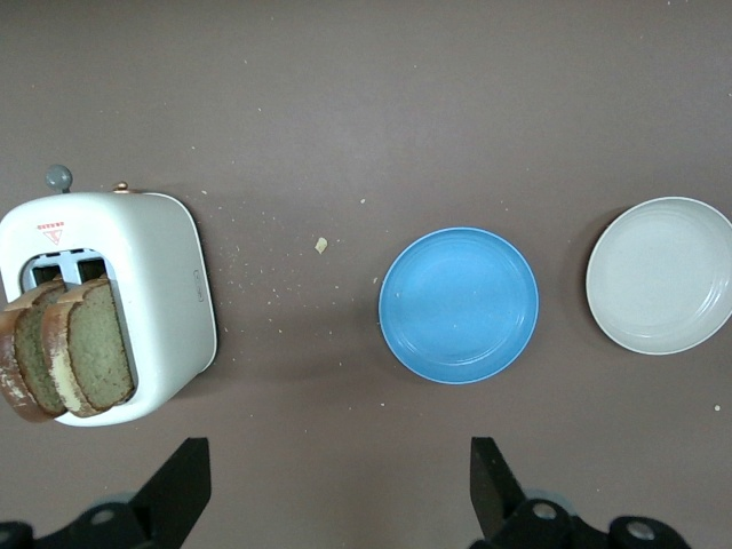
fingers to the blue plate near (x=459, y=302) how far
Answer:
0.421 m
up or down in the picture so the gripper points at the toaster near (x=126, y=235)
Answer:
Up
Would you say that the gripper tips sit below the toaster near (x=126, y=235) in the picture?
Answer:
Yes
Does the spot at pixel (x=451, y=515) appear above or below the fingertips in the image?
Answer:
Below
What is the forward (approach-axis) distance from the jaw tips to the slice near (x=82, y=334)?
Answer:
0.197 m
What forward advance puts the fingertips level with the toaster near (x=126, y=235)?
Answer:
0.244 m
